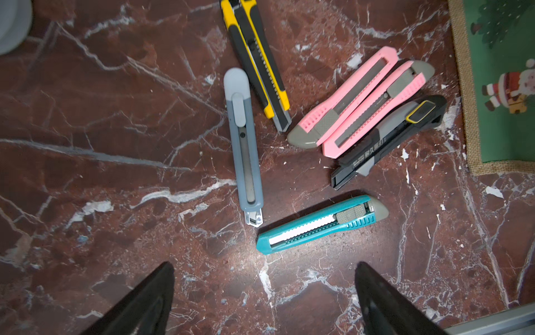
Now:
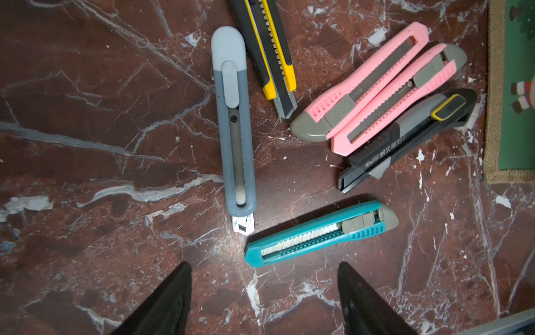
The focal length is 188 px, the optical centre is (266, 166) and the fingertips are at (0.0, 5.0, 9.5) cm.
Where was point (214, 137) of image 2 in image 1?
[228, 150]
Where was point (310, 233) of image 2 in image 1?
[310, 224]
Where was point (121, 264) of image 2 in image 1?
[160, 253]
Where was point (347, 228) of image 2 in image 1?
[341, 219]
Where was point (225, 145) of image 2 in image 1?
[236, 155]
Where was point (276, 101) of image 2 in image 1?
[275, 119]
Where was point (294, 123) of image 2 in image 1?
[290, 134]
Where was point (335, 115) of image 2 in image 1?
[323, 125]
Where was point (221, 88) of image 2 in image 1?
[232, 113]
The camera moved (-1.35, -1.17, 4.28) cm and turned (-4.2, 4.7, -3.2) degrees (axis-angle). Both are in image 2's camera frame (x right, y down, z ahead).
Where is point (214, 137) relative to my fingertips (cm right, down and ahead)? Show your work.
Same point in image 1: (228, 150)
Lens distortion: small
Corrected for the turn = (228, 150) rotated by (4.2, -4.7, 3.2) degrees = (213, 133)
Disparity in y = 133 − 137 = -4 px, too small to triangulate
Depth by eye ≈ 16.9 cm
Right of the camera ≈ -4.7 cm
Down from the camera ≈ -2.4 cm
From the fingertips = (right, down, depth) − fingertips = (-4.7, -2.4, 16.9) − (0.0, 5.0, 9.5) = (-4.7, -7.4, 7.4) cm
Would the fingertips close on that exact spot? no
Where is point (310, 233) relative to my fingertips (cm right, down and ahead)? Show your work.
Same point in image 1: (310, 224)
Lens distortion: small
Corrected for the turn = (310, 224) rotated by (4.2, -4.7, 3.2) degrees = (291, 210)
Disparity in y = 210 − 233 = -23 px
Pixels from centre = 210 − 166 = 44 px
Depth = (focal length × move down − pixels from centre × move ahead) ÷ disparity = (188 × (-1.17) − 44 × 4.28) ÷ (-23) = (-219.96 − 188.32) ÷ (-23) = -408.28 ÷ (-23) = 17.8 cm
Right of the camera ≈ 4.2 cm
Down from the camera ≈ 5.9 cm
From the fingertips = (right, down, depth) − fingertips = (4.2, 5.9, 17.8) − (0.0, 5.0, 9.5) = (4.2, 0.9, 8.3) cm
Would the fingertips close on that exact spot? no
